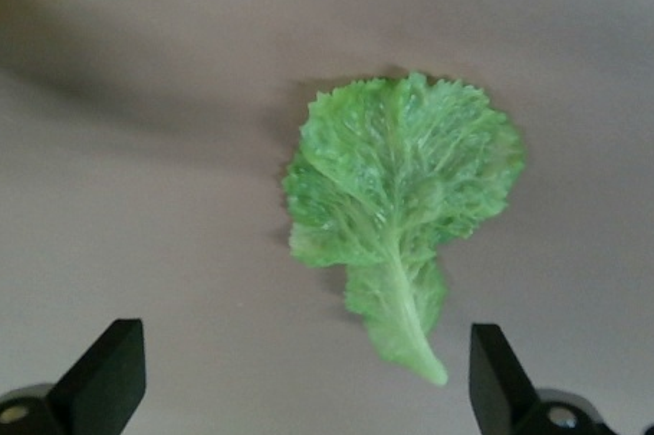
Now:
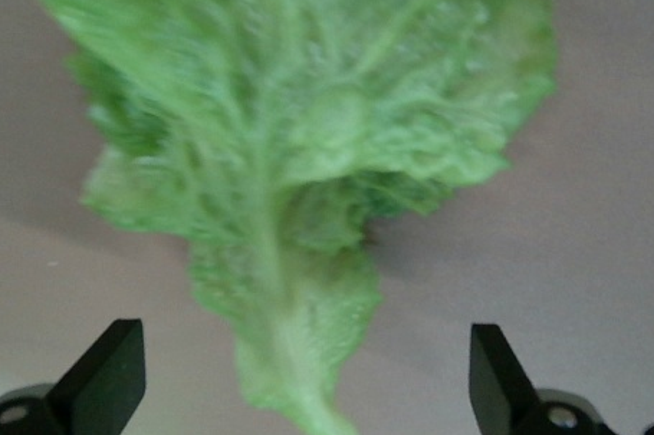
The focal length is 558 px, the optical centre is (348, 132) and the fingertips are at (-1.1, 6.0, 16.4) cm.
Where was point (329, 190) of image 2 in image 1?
[417, 230]
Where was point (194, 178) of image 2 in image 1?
[352, 233]
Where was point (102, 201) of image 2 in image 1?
[301, 253]
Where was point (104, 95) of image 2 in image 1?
[297, 196]
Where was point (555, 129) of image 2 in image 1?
[527, 186]
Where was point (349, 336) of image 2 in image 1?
[432, 314]
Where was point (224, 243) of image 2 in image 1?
[372, 265]
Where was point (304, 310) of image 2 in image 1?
[412, 299]
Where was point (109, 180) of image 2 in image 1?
[300, 241]
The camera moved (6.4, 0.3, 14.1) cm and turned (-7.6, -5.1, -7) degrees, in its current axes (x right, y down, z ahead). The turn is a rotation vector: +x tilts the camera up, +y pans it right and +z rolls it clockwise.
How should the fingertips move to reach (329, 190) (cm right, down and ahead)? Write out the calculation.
Match in image 1: (417, 230)
Lens distortion: small
With the camera's turn undone = (417, 230) rotated by (7.6, 5.1, 7) degrees = (459, 167)
Parallax in x = 459 - 329 = 130 px
Pixels from centre = 459 - 348 = 111 px
Depth = (focal length * move right - pixels from centre * move ahead) / parallax = (558 * 6.4 - 111 * 14.1) / 130 = (3571.2 - 1565.1) / 130 = 2006.1 / 130 = 15.4 cm
Right of the camera = (x - centre x) * depth / focal length = (329 - 348) * 15.4 / 558 = -0.5 cm
Down from the camera = (y - centre y) * depth / focal length = (190 - 132) * 15.4 / 558 = 1.6 cm
Offset = (right, down, depth) - fingertips = (-0.5, 1.6, 15.4) - (-1.1, 6.0, 16.4) = (0.6, -4.4, -1.0) cm
Would closing now pinch that exact spot? no
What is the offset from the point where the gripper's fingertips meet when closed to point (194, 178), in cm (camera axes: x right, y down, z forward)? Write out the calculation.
Match in image 1: (352, 233)
Lens distortion: small
With the camera's turn undone = (352, 233) rotated by (7.6, 5.1, 7) degrees = (394, 161)
Parallax in x = 394 - 194 = 200 px
Pixels from centre = 394 - 348 = 46 px
Depth = (focal length * move right - pixels from centre * move ahead) / parallax = (558 * 6.4 - 46 * 14.1) / 200 = (3571.2 - 648.6) / 200 = 2922.6 / 200 = 14.6 cm
Right of the camera = (x - centre x) * depth / focal length = (194 - 348) * 14.6 / 558 = -4.0 cm
Down from the camera = (y - centre y) * depth / focal length = (178 - 132) * 14.6 / 558 = 1.2 cm
Offset = (right, down, depth) - fingertips = (-4.0, 1.2, 14.6) - (-1.1, 6.0, 16.4) = (-2.9, -4.8, -1.8) cm
Would closing now pinch that exact spot? no
